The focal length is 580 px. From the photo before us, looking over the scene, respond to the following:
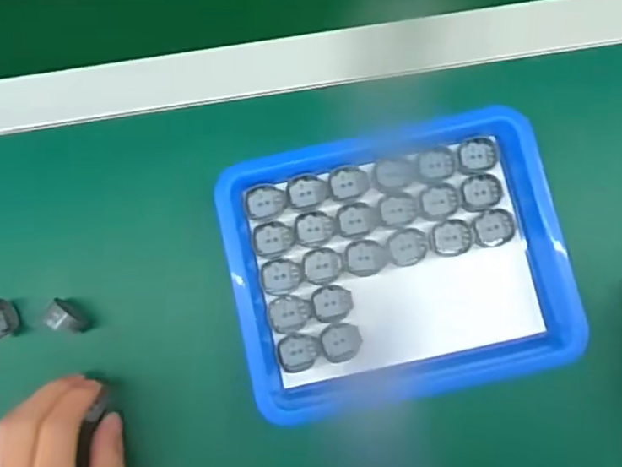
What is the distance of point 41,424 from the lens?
346mm

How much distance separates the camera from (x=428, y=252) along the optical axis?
1.323ft

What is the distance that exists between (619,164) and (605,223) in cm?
5.8

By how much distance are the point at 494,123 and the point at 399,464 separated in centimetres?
24.3

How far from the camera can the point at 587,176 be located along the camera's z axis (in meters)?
0.57

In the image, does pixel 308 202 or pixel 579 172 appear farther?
pixel 579 172

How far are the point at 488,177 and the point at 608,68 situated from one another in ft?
0.78

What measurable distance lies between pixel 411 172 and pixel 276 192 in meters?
0.10

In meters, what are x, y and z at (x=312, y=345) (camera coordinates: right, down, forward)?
(0.001, 0.075, 0.395)

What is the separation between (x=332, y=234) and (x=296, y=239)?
0.03 m

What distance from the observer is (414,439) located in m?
0.42

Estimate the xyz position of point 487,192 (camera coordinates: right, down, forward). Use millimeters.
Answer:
(122, -29, 403)

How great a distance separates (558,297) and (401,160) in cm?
13.9

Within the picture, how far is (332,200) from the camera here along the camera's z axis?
0.41m

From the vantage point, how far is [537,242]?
15.71 inches

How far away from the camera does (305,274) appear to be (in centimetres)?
40.0

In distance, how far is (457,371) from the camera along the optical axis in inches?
16.19

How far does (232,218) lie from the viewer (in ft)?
1.29

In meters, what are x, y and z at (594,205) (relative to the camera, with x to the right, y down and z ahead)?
(0.277, -0.028, 0.571)

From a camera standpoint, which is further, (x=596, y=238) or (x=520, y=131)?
(x=596, y=238)

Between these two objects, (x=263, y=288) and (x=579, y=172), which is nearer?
(x=263, y=288)
